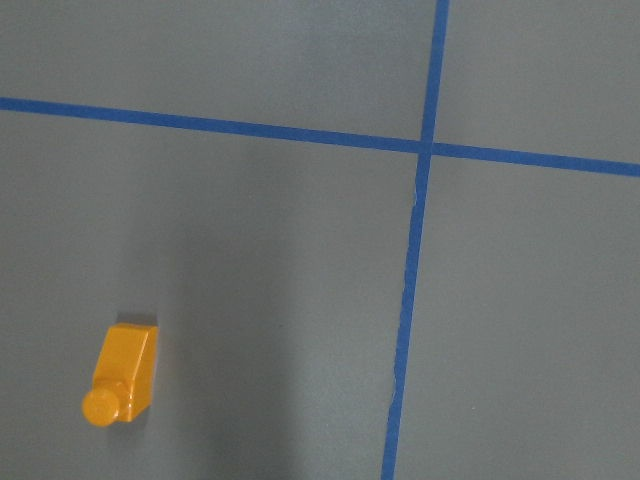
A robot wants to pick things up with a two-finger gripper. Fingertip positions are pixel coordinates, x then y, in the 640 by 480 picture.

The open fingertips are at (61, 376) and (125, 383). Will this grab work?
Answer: No

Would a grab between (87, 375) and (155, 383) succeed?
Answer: Yes

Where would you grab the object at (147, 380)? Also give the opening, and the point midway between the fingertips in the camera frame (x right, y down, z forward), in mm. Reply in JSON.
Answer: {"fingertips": [[86, 366], [156, 374]], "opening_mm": 53, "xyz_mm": [-150, 99, 348]}

